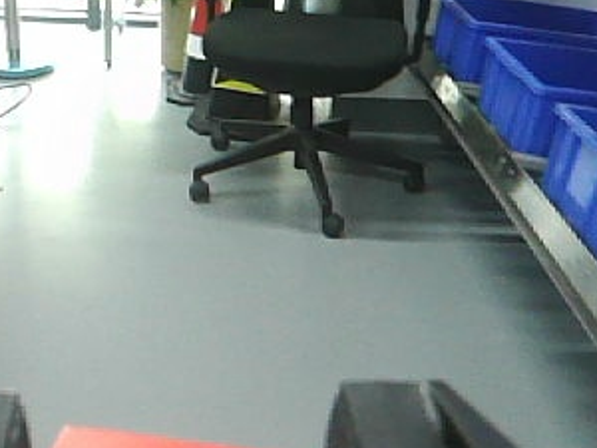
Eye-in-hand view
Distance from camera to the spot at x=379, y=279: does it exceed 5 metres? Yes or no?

No.

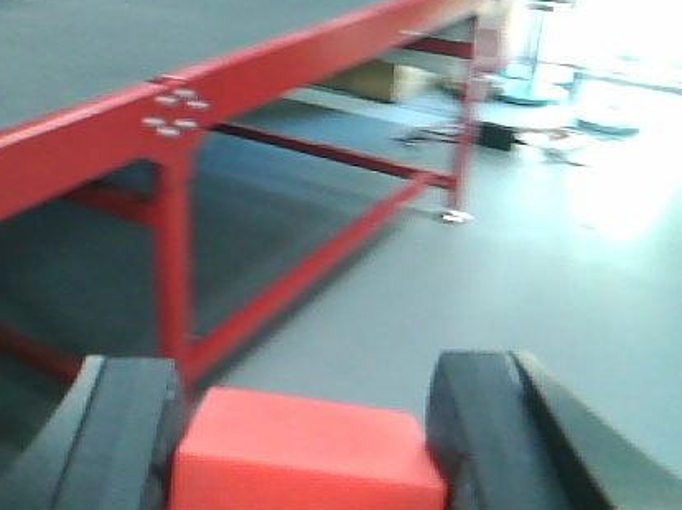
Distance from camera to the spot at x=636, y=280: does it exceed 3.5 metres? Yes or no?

No.

